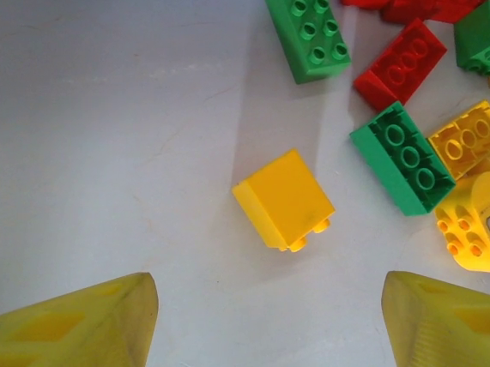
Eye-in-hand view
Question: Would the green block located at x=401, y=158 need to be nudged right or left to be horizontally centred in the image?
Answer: left

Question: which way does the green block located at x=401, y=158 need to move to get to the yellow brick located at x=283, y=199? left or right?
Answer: left

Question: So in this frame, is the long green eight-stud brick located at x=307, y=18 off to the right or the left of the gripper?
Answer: right

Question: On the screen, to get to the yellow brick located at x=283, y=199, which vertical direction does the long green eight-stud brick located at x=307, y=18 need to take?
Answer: down

